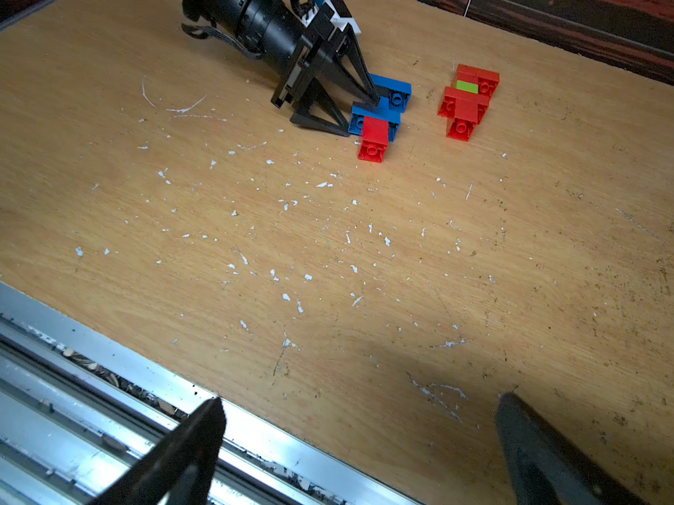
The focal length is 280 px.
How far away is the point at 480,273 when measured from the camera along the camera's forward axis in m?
0.31

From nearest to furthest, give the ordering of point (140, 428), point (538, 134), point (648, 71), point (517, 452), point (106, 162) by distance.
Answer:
1. point (517, 452)
2. point (140, 428)
3. point (106, 162)
4. point (538, 134)
5. point (648, 71)

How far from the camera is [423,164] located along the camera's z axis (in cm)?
36.9

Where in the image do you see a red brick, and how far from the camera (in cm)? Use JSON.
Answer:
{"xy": [374, 136], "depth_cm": 34.4}

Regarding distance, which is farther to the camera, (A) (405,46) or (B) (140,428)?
(A) (405,46)

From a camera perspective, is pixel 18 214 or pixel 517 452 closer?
pixel 517 452

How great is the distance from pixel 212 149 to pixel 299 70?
142mm

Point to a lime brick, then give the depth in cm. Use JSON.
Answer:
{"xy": [466, 86], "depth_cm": 38.8}

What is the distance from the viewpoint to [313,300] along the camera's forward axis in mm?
290

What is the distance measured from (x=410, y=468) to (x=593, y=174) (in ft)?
1.39

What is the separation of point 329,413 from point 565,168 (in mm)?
423

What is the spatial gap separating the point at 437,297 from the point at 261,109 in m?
0.33

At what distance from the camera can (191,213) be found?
1.076 ft

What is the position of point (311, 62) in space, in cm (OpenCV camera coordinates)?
(-2.6, -19.3, 30.9)

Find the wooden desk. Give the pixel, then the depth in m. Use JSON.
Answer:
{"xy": [338, 262], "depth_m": 0.307}

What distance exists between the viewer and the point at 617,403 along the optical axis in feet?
0.83

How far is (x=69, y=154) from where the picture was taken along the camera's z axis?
0.36m

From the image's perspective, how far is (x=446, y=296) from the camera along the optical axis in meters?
0.29

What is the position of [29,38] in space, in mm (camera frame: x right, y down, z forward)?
(-450, -292, 443)

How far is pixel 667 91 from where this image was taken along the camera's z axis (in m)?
0.45
